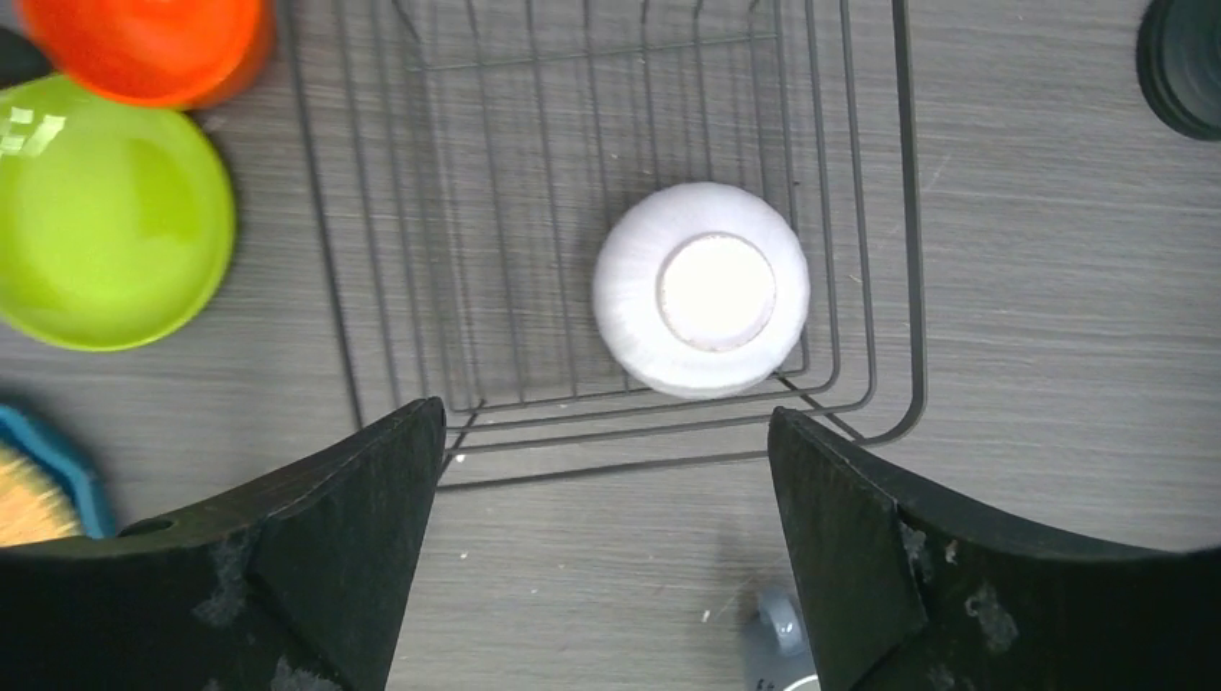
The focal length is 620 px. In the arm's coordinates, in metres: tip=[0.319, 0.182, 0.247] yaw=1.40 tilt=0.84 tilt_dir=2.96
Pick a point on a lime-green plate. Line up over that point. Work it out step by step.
Lime-green plate: at (115, 195)
Going straight down, the gripper lands at: (604, 359)
Gap right in the picture ≈ -0.279 m
Gap up in the picture ≈ 0.095 m
Picture right, in the arm's axes = (cos(yaw), sin(yaw)) = (cos(1.40), sin(1.40)) = (0.170, 0.985)
Picture up, in the arm's axes = (-sin(yaw), cos(yaw)) = (-0.985, 0.170)
Move = gap right × picture right + gap up × picture up = -0.279 × (0.170, 0.985) + 0.095 × (-0.985, 0.170) = (-0.141, -0.259) m
Goal = tip + move = (0.319, 0.182) + (-0.141, -0.259) = (0.178, -0.077) m
Distance to move = √((-0.141)² + (-0.259)²) = 0.295 m
Lined up to begin with (within 0.02 m)? 0.295 ≥ 0.02, so no
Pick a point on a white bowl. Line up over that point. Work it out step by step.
White bowl: at (701, 274)
Going straight down, the gripper lands at: (604, 359)
Gap right in the picture ≈ 0.045 m
Gap up in the picture ≈ 0.045 m
Picture right, in the arm's axes = (cos(yaw), sin(yaw)) = (cos(1.40), sin(1.40)) = (0.170, 0.985)
Picture up, in the arm's axes = (-sin(yaw), cos(yaw)) = (-0.985, 0.170)
Move = gap right × picture right + gap up × picture up = 0.045 × (0.170, 0.985) + 0.045 × (-0.985, 0.170) = (-0.037, 0.052) m
Goal = tip + move = (0.319, 0.182) + (-0.037, 0.052) = (0.282, 0.234) m
Distance to move = √((-0.037)² + 0.052²) = 0.064 m
Lined up to begin with (within 0.02 m)? 0.064 ≥ 0.02, so no
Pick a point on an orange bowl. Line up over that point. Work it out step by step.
Orange bowl: at (163, 53)
Going straight down, the gripper lands at: (604, 359)
Gap right in the picture ≈ -0.233 m
Gap up in the picture ≈ 0.164 m
Picture right, in the arm's axes = (cos(yaw), sin(yaw)) = (cos(1.40), sin(1.40)) = (0.170, 0.985)
Picture up, in the arm's axes = (-sin(yaw), cos(yaw)) = (-0.985, 0.170)
Move = gap right × picture right + gap up × picture up = -0.233 × (0.170, 0.985) + 0.164 × (-0.985, 0.170) = (-0.201, -0.202) m
Goal = tip + move = (0.319, 0.182) + (-0.201, -0.202) = (0.118, -0.020) m
Distance to move = √((-0.201)² + (-0.202)²) = 0.285 m
Lined up to begin with (within 0.02 m)? 0.285 ≥ 0.02, so no
